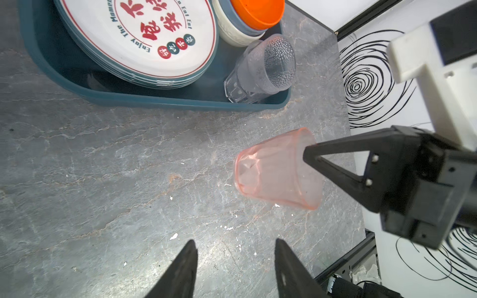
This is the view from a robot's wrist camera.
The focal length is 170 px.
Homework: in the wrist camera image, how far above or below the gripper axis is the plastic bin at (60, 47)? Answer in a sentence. That's 103 mm up, gripper frame.
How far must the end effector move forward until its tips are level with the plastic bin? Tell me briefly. 160 mm more.
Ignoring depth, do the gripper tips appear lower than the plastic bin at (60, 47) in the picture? Yes.
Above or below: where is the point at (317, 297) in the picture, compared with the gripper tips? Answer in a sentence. In the picture, the point at (317, 297) is below the gripper tips.
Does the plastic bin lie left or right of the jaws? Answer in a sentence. I'm going with left.
